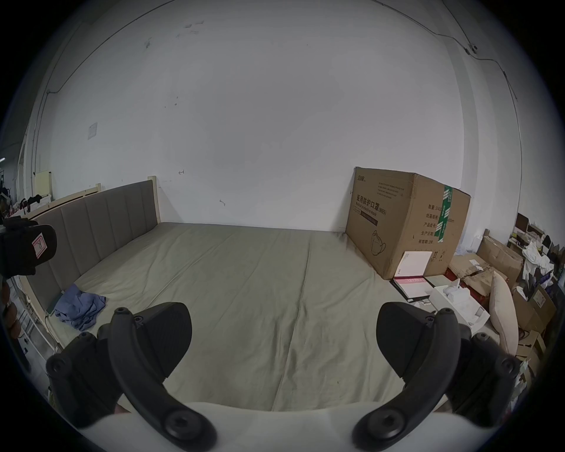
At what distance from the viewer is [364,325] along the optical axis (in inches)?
17.03

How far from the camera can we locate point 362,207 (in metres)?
0.971

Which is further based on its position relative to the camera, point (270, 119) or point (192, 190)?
point (192, 190)

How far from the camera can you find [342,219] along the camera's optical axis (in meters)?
1.197

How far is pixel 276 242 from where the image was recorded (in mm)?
973

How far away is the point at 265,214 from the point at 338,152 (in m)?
0.670

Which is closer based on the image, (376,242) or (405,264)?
(405,264)

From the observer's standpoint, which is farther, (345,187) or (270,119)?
(345,187)

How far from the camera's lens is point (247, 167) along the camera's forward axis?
1.054 meters

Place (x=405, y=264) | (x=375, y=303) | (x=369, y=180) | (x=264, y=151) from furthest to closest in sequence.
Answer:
(x=264, y=151) > (x=369, y=180) > (x=405, y=264) > (x=375, y=303)

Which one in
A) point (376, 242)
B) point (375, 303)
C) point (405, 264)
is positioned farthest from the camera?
point (376, 242)

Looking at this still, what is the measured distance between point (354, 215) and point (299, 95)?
90.5cm

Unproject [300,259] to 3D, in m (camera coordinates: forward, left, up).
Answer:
(0.813, -0.091, -0.162)

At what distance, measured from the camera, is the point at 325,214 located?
1.180 m

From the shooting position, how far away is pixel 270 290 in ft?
1.913

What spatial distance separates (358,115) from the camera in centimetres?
92.3

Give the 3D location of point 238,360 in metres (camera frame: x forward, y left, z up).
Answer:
(0.315, 0.107, -0.330)

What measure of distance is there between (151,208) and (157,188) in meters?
0.176

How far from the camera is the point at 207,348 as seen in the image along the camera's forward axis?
33.1 centimetres

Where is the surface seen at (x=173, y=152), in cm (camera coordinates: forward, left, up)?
(98.9, 80.7, 54.3)

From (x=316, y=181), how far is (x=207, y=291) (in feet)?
3.040

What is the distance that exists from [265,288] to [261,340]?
8.73 inches

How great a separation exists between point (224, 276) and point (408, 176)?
862 mm
